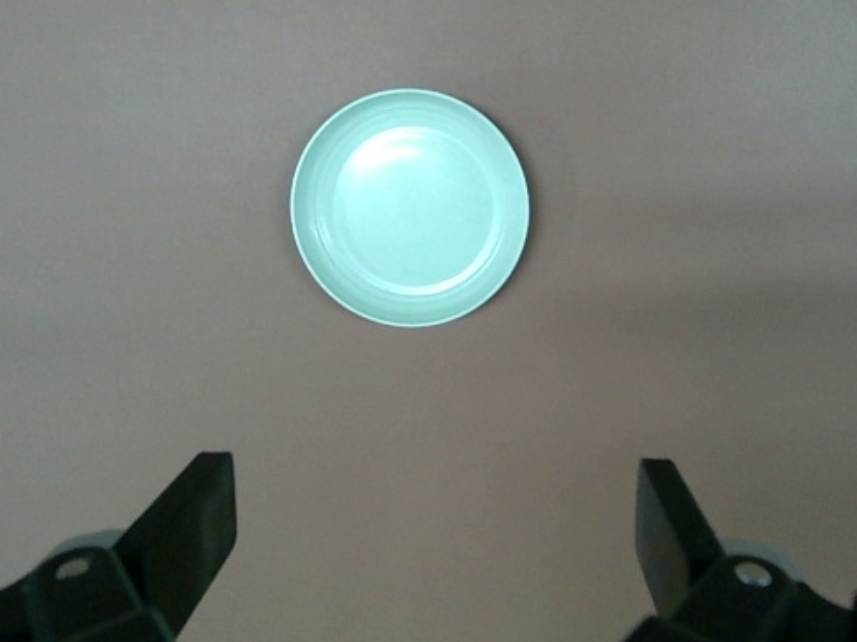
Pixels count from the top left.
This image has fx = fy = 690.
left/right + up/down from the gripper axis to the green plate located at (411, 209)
5.1 centimetres to the left, then 4.5 centimetres up
